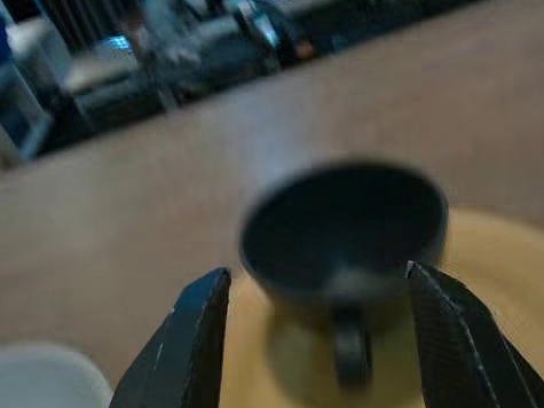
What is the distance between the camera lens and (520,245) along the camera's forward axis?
0.837 feet

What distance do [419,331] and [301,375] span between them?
141 mm

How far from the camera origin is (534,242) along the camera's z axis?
0.254 m

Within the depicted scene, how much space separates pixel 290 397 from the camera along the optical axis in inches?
8.73

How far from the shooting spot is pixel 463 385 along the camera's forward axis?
76 mm

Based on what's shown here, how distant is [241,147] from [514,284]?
30.1cm

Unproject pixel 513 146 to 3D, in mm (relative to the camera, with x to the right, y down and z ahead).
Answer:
(182, -43, 353)

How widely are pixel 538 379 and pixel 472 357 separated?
0.034 feet

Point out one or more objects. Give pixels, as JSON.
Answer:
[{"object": "dark cup", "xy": [346, 236]}]

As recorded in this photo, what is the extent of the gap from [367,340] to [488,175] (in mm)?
202

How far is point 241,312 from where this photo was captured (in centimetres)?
25.9

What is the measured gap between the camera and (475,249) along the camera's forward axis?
0.853 feet

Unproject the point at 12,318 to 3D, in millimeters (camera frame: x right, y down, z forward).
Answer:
(-194, 86, 356)

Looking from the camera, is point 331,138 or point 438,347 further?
point 331,138

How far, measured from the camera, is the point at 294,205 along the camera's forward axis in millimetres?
265

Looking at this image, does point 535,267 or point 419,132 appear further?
point 419,132

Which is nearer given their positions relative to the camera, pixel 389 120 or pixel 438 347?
pixel 438 347

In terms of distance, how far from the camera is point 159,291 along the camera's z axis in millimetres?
335
